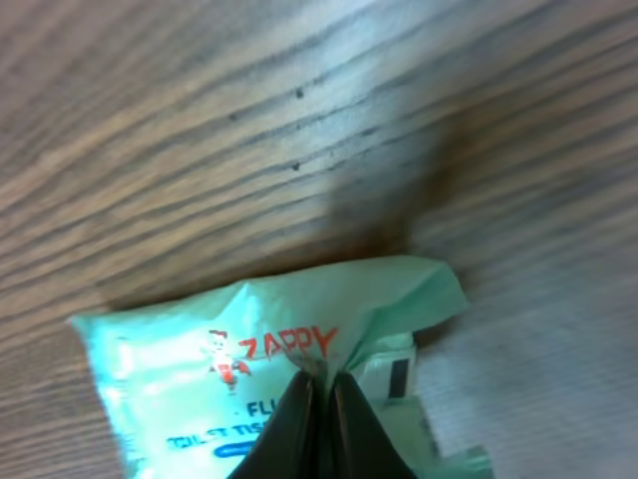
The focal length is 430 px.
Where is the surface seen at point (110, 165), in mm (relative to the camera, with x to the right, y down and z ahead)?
(-65, -23, 135)

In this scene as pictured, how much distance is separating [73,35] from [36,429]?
16.2 cm

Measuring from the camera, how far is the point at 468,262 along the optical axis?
122 mm

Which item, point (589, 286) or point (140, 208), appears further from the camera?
point (140, 208)

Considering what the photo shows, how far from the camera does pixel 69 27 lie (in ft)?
0.402

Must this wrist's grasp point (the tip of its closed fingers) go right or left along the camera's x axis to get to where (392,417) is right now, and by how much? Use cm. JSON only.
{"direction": "right", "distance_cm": 2.0}

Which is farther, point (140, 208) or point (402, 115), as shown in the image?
point (140, 208)

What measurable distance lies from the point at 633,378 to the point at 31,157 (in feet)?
0.648

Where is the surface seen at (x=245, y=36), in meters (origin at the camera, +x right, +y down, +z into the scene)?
(-0.019, -0.054, 0.114)

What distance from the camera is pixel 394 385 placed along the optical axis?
12.3cm

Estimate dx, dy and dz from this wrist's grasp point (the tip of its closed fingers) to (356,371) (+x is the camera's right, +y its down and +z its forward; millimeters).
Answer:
(10, 2, 23)

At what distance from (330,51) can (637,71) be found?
7.3 cm

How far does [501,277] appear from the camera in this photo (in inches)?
4.77

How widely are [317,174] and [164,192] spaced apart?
4.9 centimetres

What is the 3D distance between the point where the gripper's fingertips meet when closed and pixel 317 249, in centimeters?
4.7

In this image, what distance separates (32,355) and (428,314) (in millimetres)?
155

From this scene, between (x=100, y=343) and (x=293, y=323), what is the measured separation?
0.261 feet

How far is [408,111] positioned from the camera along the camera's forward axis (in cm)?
11.1

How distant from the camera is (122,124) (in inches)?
5.09

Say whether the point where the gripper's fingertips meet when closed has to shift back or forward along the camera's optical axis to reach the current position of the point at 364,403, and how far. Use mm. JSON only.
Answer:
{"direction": "back", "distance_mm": 19}

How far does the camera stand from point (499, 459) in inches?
5.60

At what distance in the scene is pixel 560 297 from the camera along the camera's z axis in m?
0.120

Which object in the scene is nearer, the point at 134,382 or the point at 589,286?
the point at 589,286

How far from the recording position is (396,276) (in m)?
0.118

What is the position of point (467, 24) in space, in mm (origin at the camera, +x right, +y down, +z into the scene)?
(36, -51, 102)
